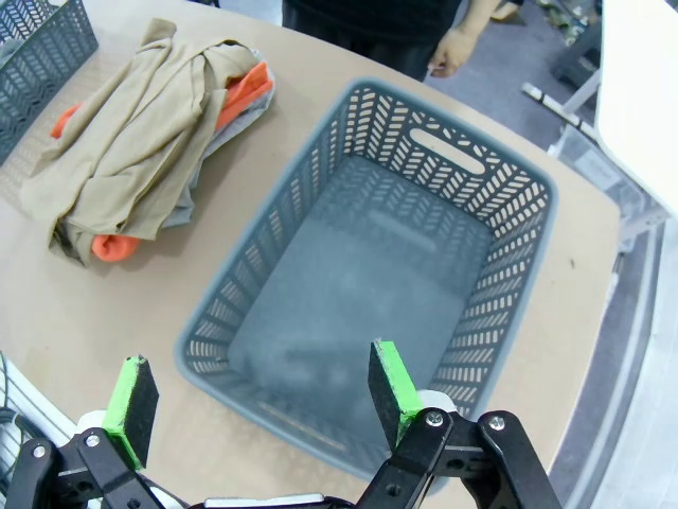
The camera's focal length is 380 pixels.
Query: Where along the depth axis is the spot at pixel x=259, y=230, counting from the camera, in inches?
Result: 11.9
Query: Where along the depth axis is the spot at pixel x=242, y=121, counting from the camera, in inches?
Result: 16.8
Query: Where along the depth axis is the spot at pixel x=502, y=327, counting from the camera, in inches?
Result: 11.7
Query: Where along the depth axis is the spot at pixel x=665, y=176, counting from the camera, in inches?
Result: 20.7
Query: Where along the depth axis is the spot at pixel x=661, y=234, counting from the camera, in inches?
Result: 57.2
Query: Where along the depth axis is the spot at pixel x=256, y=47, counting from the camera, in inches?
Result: 19.2
